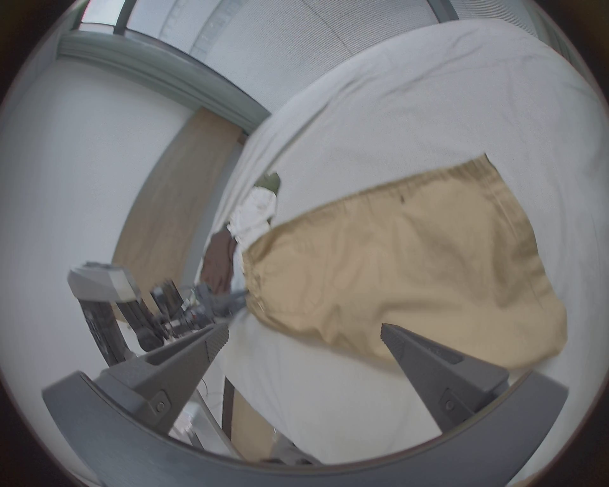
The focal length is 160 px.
Q1. Say the depth of the surface at <226, 277>. In mm, please. Return JSON.
A1. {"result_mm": 459}

Q2. What's the distance from my viewpoint to the surface at <295, 129>? In mm, please. Return JSON.
A2. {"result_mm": 563}

Q3. Find the distance between the surface at <328, 114> and the camera. In mm, please. Return JSON.
A3. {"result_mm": 434}

Q4. I'd like to know the distance between the surface at <328, 114> and the surface at <328, 117>. In mm, please. Return JSON.
A4. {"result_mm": 16}

Q5. Can you see whether the surface at <452, 252> or the surface at <314, 190> is farther from the camera? Return JSON.
A5. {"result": "surface at <314, 190>"}

Q6. Work out how far the surface at <314, 190> is from the surface at <226, 277>. In mm, please. Return JSON.
A6. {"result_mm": 351}

